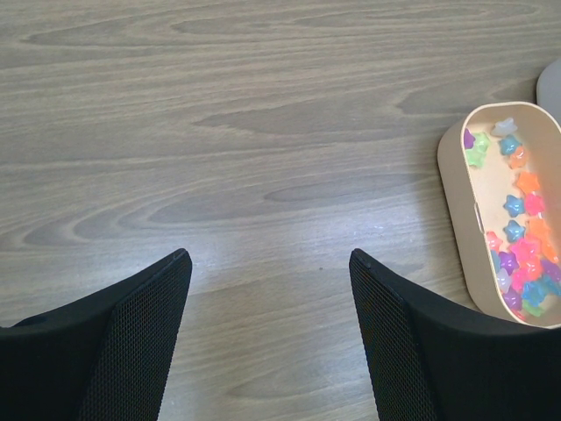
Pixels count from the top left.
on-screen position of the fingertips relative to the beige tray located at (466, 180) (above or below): Below.
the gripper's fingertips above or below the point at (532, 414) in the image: Above.
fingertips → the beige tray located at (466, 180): 8 in.
